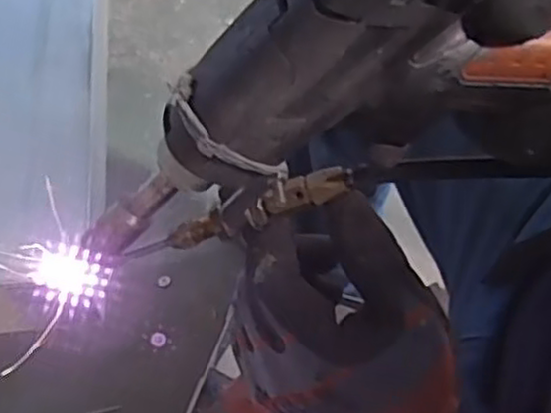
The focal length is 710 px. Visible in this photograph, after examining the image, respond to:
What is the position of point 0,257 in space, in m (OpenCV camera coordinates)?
(-0.129, 0.024, 0.335)

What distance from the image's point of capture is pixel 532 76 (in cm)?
24.3

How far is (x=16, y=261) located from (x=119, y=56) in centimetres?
100.7

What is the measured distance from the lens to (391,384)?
310 millimetres

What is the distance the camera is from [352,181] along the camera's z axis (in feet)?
0.983

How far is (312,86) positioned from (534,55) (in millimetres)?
79

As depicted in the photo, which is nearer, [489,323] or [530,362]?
[530,362]

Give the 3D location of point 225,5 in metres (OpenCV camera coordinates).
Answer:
(-0.096, -0.391, 1.376)

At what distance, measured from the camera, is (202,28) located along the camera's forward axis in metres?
1.353

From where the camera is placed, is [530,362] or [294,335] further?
[530,362]

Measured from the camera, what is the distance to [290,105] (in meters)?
0.230

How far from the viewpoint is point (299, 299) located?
1.002 ft

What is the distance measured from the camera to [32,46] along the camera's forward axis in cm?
41.7

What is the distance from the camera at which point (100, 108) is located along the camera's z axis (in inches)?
15.53

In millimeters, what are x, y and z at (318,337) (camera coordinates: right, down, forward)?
(18, 56, 302)

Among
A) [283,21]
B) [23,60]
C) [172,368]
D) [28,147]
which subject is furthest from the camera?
[172,368]

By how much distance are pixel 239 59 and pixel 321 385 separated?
146mm

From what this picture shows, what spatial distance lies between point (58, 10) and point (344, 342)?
0.276 meters

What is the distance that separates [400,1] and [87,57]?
0.844 feet

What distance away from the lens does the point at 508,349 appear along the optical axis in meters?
0.428

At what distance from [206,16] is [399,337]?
1.154m

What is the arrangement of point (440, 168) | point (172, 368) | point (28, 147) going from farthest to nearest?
point (172, 368) > point (28, 147) > point (440, 168)

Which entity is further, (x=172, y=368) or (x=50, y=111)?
(x=172, y=368)
